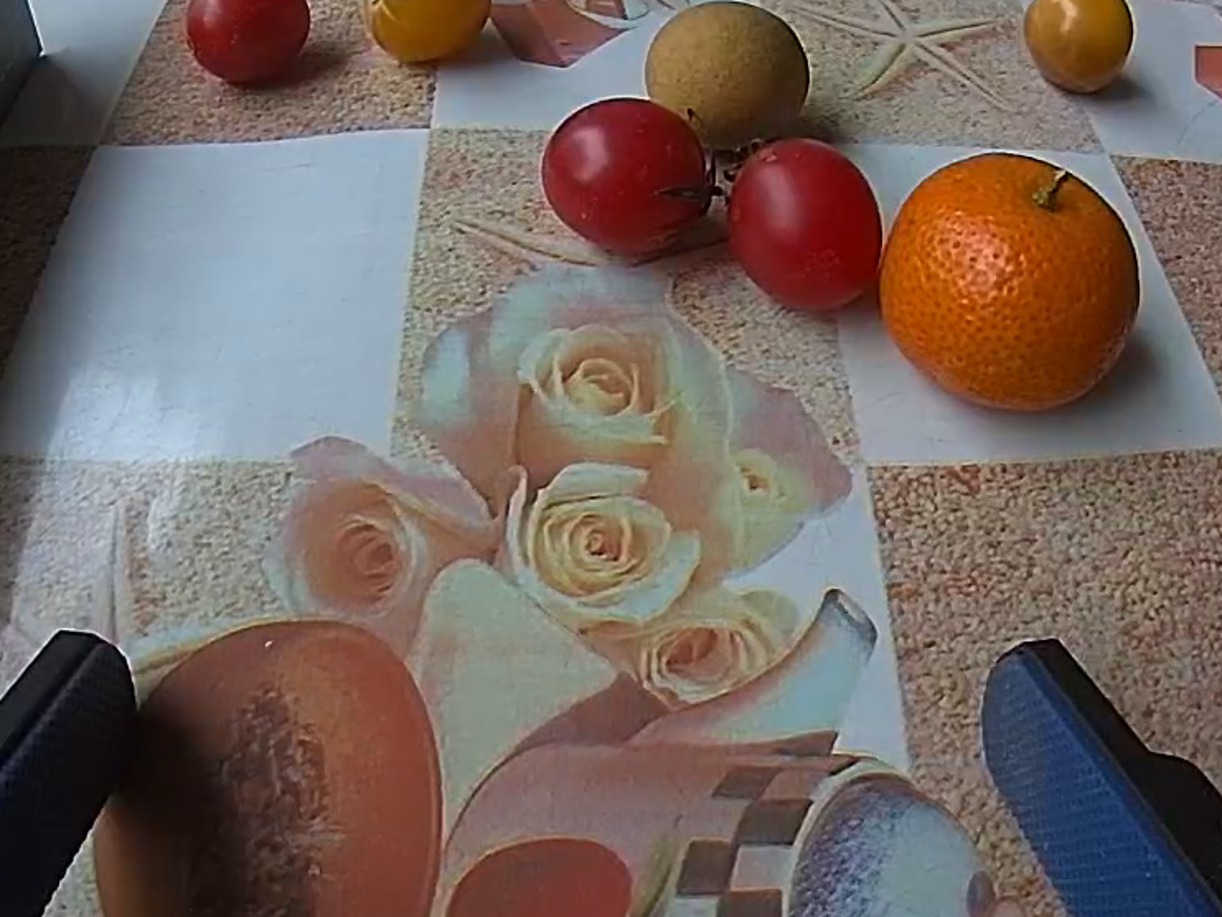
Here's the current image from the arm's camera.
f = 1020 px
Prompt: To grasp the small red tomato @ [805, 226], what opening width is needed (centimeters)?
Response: 2.3 centimeters

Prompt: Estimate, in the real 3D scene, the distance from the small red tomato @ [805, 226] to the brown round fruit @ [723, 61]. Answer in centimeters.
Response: 3.5 centimeters

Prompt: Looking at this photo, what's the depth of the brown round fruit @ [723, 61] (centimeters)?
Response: 15.9 centimeters

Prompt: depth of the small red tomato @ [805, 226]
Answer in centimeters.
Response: 14.2 centimeters

